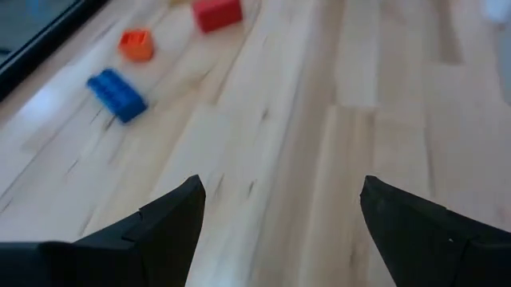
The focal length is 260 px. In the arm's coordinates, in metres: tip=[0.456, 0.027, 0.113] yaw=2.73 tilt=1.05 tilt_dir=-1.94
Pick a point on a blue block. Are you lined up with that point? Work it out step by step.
Blue block: pixel (120, 96)
Going straight down, the gripper lands at: (282, 258)
Error right in the image ≈ -0.152 m
Error up in the image ≈ 0.144 m
Image right, in the arm's axes = (cos(yaw), sin(yaw)) = (cos(2.73), sin(2.73)) = (-0.916, 0.400)
Image up, in the arm's axes = (-sin(yaw), cos(yaw)) = (-0.400, -0.916)
Move = error right · image right + error up · image up = -0.152 · (-0.916, 0.400) + 0.144 · (-0.400, -0.916) = (0.082, -0.193) m
Target = tip + move = (0.456, 0.027) + (0.082, -0.193) = (0.538, -0.166) m
Length of the move = √(0.082² + (-0.193)²) = 0.210 m
Lined up (within 0.02 m)? 0.210 ≥ 0.02, so no
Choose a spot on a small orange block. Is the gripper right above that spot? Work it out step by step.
Small orange block: pixel (136, 47)
Going straight down, the gripper lands at: (282, 258)
Error right in the image ≈ -0.158 m
Error up in the image ≈ 0.224 m
Image right, in the arm's axes = (cos(yaw), sin(yaw)) = (cos(2.73), sin(2.73)) = (-0.916, 0.400)
Image up, in the arm's axes = (-sin(yaw), cos(yaw)) = (-0.400, -0.916)
Move = error right · image right + error up · image up = -0.158 · (-0.916, 0.400) + 0.224 · (-0.400, -0.916) = (0.055, -0.268) m
Target = tip + move = (0.456, 0.027) + (0.055, -0.268) = (0.511, -0.241) m
Length of the move = √(0.055² + (-0.268)²) = 0.274 m
Lined up (within 0.02 m)? 0.274 ≥ 0.02, so no
